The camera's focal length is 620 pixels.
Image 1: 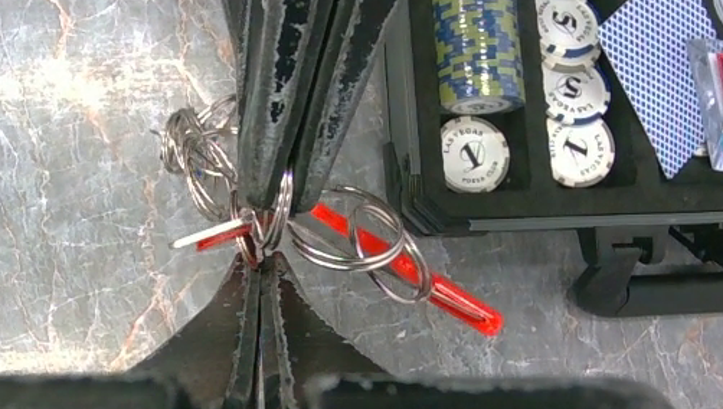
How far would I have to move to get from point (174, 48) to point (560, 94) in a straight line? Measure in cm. 19.9 cm.
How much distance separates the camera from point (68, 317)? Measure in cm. 30.2 cm.
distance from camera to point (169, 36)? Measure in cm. 32.4 cm.
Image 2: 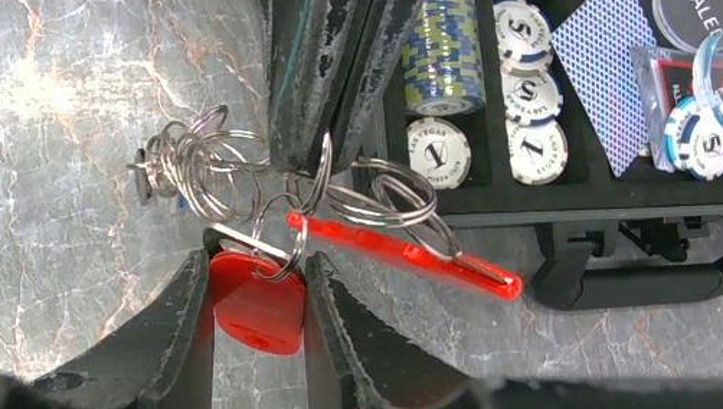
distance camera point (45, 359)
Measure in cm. 29.4 cm.
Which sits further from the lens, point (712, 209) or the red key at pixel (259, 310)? Point (712, 209).
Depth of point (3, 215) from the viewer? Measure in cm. 29.4 cm.
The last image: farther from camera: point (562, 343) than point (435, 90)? Yes.
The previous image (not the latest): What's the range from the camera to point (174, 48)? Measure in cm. 32.4 cm.
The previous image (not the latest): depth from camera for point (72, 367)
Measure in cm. 30.1 cm.
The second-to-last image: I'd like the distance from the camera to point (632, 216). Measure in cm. 30.9 cm.
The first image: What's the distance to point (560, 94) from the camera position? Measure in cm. 32.0 cm.
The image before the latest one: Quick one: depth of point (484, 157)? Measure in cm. 31.7 cm.
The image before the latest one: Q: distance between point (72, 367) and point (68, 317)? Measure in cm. 2.6 cm.
